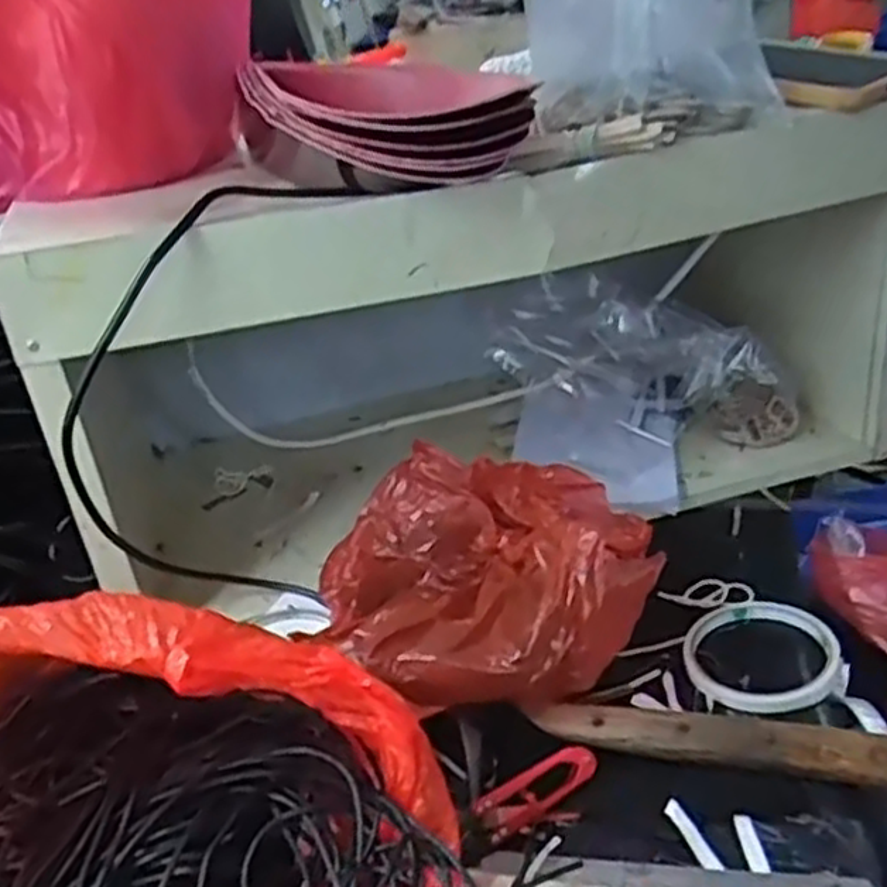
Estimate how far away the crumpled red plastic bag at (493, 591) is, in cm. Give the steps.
Edges: (320, 573), (661, 573)
True size ≈ 20.4 cm
Size in the image = 661 − 320 = 341 px
Focal length ≈ 930 px
Distance = focal length × true size / size in the image = 930 × 20.4 / 341 = 55.6 cm
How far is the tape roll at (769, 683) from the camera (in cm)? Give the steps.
Edges: (684, 666), (849, 666)
True size ≈ 9.7 cm
Size in the image = 849 − 684 = 165 px
Distance = focal length × true size / size in the image = 930 × 9.7 / 165 = 54.7 cm
